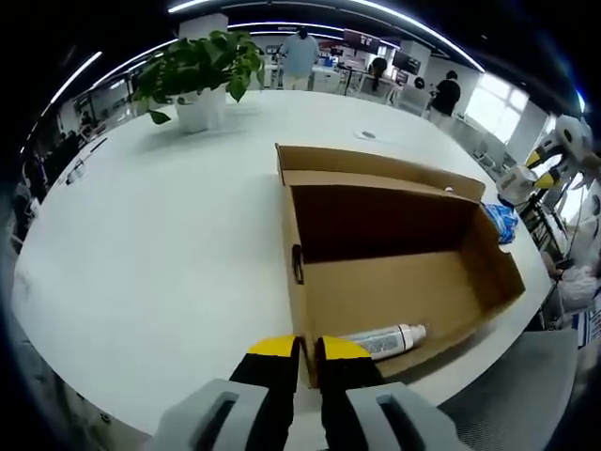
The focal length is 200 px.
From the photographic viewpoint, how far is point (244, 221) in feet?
0.823

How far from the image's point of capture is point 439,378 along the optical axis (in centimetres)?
15.6

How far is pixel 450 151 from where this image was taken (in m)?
0.606

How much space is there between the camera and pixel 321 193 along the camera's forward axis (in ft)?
0.573

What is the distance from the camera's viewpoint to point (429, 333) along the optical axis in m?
0.187

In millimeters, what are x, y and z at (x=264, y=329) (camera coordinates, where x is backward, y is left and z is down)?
(-178, 45, 82)

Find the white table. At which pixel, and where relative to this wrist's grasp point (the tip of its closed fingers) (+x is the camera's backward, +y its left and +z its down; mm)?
(160, 244), offset (-87, 200, -51)

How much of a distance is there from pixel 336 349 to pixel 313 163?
0.284m

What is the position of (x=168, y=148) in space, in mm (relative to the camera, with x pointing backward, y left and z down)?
(-356, 353, -240)

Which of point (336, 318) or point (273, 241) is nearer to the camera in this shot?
point (336, 318)

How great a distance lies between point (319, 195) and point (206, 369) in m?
0.200

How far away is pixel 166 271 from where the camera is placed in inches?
7.61

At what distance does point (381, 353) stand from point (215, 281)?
18.3 centimetres

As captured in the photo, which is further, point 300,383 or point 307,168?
point 307,168

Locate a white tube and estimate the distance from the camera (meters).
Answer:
[385, 338], 0.155 meters

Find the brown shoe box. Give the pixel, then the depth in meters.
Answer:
(394, 283), 0.222 meters

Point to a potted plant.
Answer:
(197, 69)

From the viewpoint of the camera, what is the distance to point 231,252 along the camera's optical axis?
22.2cm

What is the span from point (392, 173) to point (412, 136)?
0.425 metres

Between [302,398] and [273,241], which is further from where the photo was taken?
[273,241]

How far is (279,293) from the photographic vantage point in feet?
0.663
